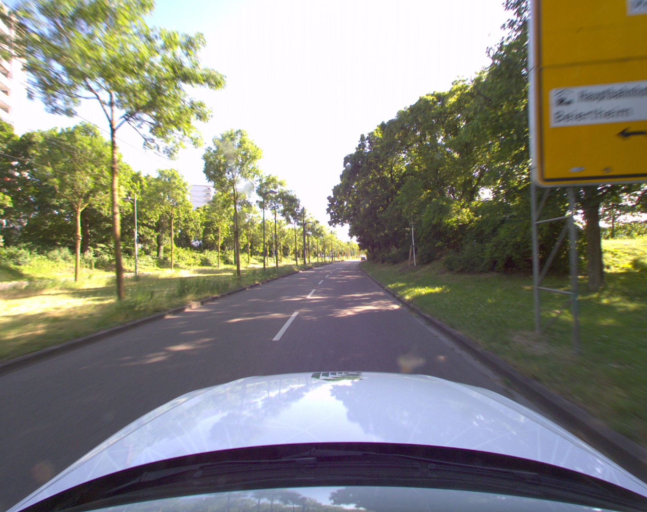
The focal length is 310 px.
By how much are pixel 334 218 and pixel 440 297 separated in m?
29.9

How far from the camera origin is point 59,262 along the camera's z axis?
95.2 feet

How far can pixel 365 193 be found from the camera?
87.2 ft

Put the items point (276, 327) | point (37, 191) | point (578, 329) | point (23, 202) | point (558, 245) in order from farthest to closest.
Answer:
1. point (37, 191)
2. point (23, 202)
3. point (558, 245)
4. point (276, 327)
5. point (578, 329)

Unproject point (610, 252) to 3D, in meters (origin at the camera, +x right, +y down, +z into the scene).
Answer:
(13.98, -0.14, 14.58)

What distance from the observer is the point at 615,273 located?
11937 mm

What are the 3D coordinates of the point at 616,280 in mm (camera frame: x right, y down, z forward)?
(10450, 853, 10682)

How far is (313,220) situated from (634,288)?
41254 mm

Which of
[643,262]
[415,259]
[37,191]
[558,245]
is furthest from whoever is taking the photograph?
[37,191]

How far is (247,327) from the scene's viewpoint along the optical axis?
6.82 metres

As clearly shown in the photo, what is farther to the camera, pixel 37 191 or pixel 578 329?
pixel 37 191

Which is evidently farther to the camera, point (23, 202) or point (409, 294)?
point (23, 202)

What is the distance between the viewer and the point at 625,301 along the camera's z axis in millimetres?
7043

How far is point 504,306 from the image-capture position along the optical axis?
268 inches

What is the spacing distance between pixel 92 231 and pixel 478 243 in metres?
35.2

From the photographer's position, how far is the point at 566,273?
482 inches

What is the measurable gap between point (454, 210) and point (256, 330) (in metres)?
13.9

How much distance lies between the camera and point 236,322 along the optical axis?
757 cm

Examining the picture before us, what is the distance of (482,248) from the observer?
13.9m

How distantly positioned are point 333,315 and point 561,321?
485 cm

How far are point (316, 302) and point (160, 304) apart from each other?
4.62 meters

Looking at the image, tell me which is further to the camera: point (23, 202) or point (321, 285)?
point (23, 202)

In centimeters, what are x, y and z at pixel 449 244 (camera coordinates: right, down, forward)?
(728, -64, 1760)
